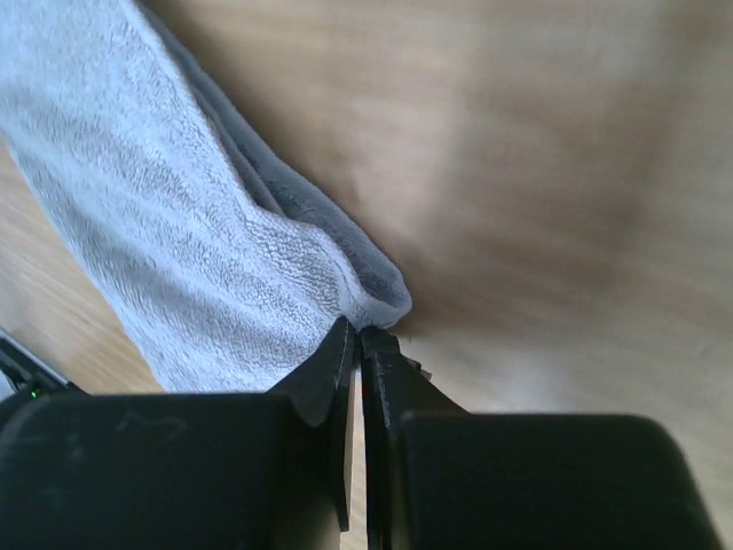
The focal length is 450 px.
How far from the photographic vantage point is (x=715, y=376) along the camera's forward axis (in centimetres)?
10.0

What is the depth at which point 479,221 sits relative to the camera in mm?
114

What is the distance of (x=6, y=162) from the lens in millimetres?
255

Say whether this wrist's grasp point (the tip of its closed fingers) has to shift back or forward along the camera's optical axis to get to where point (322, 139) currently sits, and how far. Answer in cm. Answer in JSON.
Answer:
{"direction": "back", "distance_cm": 2.1}

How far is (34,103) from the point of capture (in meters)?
0.199

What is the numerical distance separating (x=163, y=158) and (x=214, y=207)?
0.100ft

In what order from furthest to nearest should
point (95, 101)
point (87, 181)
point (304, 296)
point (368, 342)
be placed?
point (87, 181)
point (95, 101)
point (304, 296)
point (368, 342)

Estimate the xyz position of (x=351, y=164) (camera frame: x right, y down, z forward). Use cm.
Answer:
(-0.5, -3.1, 12.7)

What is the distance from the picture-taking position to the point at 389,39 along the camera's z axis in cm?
10.4

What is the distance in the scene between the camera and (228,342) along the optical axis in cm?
19.0

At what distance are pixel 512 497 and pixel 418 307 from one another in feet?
0.355

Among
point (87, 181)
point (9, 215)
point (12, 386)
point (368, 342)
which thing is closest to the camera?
point (368, 342)

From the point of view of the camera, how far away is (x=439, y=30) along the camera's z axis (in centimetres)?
9.7

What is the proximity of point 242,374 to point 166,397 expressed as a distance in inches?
6.60

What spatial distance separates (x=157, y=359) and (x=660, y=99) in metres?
0.237

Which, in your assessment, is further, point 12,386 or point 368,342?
point 12,386

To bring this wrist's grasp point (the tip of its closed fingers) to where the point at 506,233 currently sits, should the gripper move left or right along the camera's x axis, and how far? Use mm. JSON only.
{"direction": "right", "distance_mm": 37}

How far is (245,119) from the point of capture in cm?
14.1

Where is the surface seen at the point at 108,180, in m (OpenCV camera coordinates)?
(-0.110, -0.040, 0.189)

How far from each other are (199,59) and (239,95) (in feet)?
0.060

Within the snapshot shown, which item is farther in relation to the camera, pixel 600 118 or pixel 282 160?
pixel 282 160

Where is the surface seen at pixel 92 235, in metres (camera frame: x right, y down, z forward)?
(-0.140, -0.020, 0.225)

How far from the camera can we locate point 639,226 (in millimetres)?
94

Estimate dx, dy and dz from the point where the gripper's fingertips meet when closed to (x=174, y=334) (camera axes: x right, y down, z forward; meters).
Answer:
(-0.087, 0.010, 0.058)

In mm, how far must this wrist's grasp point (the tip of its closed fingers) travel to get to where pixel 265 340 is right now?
48

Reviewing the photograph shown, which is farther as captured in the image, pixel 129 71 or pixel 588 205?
pixel 129 71

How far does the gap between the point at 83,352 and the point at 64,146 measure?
0.205m
